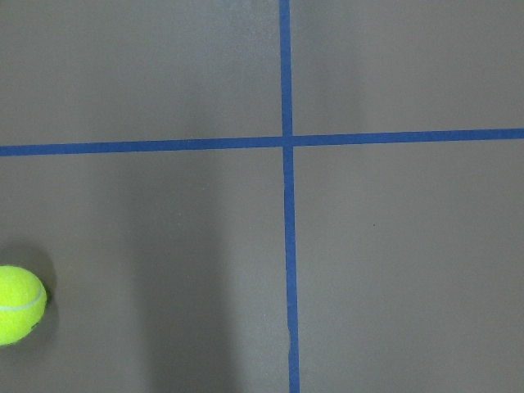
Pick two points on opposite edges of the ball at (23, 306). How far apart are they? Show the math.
Actual size ≈ 5.9 cm
Edges: (23, 268), (23, 337)
Size in the image = 337 - 268 = 69 px
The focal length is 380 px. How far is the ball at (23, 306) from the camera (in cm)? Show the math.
Depth = focal length * actual size / size in the image = 380 * 5.9 / 69 = 32.5 cm
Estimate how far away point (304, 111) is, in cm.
36.8
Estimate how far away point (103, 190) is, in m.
0.371
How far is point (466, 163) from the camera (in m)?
0.367
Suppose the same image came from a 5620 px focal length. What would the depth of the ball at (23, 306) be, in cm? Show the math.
Depth = focal length * actual size / size in the image = 5620 * 5.9 / 69 = 480.6 cm
